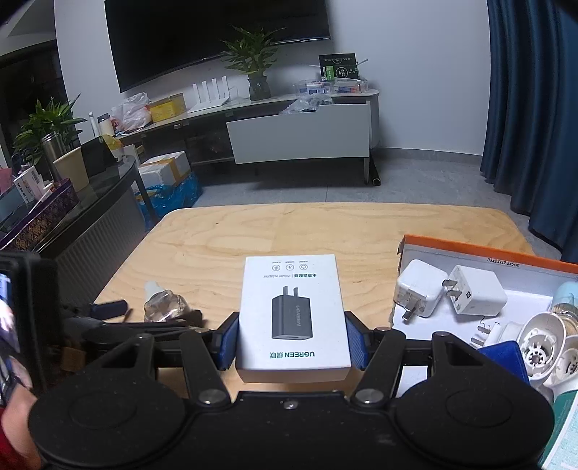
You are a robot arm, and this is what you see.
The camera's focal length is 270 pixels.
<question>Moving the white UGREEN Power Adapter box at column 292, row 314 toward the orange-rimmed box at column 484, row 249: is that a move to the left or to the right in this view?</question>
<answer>right</answer>
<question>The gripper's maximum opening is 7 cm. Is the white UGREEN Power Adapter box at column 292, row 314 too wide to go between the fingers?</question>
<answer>nope</answer>
